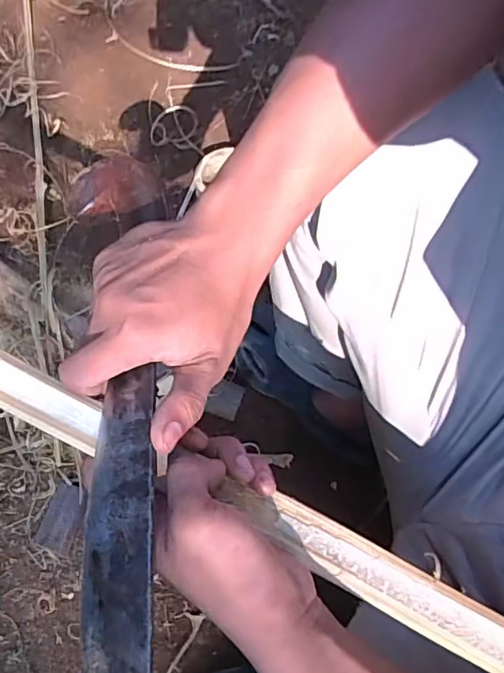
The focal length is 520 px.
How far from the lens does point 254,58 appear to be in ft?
3.157

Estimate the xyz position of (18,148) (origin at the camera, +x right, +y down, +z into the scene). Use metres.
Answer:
(-0.364, -0.273, 0.793)

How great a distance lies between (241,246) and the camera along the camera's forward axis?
1.002 ft

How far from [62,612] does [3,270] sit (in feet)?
1.512

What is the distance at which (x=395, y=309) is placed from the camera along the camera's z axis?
1.439 ft

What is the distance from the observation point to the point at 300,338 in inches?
24.15

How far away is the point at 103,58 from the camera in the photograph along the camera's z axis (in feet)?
2.987

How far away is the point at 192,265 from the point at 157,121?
0.651m

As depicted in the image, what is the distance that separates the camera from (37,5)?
0.950 metres

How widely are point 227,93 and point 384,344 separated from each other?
0.623 metres

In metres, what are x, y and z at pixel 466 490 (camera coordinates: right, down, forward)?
(0.158, 0.129, 0.444)

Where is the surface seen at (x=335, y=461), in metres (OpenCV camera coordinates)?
(0.099, 0.177, 0.712)

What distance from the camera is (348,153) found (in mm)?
322

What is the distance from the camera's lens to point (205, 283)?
291mm

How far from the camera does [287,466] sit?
69.2cm

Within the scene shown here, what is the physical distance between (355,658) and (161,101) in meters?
0.855

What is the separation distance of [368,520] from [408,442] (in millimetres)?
260
